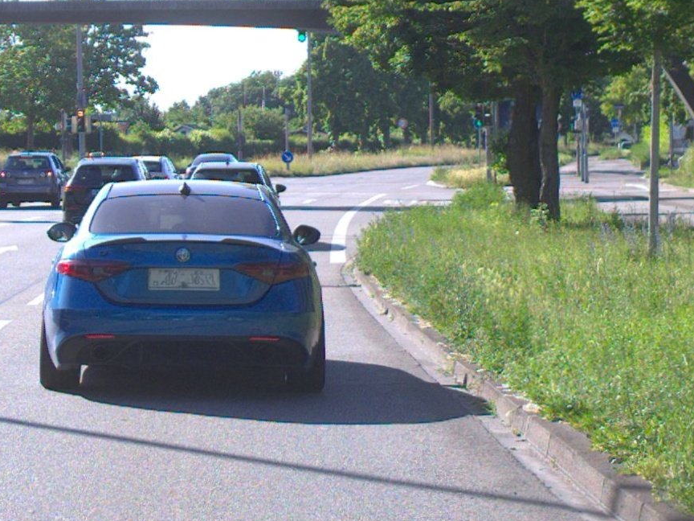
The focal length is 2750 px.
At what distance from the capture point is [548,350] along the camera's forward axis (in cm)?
1860

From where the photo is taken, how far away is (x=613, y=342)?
58.5 feet

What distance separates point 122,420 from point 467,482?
3600 mm

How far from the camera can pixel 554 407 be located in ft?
53.0

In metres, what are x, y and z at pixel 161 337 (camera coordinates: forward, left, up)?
(16.93, 1.14, -0.47)

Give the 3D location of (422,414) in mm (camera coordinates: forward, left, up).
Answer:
(17134, -466, -944)

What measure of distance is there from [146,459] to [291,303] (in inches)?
112

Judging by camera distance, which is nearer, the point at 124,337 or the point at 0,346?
the point at 124,337

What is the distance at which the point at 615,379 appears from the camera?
1604 centimetres

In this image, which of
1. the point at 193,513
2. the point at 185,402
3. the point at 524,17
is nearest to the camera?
the point at 193,513

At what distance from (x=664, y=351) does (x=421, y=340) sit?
642 cm

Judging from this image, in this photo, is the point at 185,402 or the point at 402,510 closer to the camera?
the point at 402,510

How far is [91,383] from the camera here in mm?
17702

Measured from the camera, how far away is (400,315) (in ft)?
89.3

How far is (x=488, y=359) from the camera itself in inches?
792

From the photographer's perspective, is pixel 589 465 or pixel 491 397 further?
pixel 491 397

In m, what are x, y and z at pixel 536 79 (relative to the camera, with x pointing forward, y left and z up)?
(53.31, -3.64, 3.46)

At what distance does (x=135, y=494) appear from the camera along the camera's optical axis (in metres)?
12.9

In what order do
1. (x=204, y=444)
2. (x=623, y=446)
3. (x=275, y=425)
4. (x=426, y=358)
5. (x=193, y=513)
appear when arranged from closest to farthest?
(x=193, y=513)
(x=623, y=446)
(x=204, y=444)
(x=275, y=425)
(x=426, y=358)

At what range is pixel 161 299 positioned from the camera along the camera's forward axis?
16989mm

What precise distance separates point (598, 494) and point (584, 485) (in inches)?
14.8

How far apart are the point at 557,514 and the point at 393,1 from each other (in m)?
41.8

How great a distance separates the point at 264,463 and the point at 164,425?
193 cm
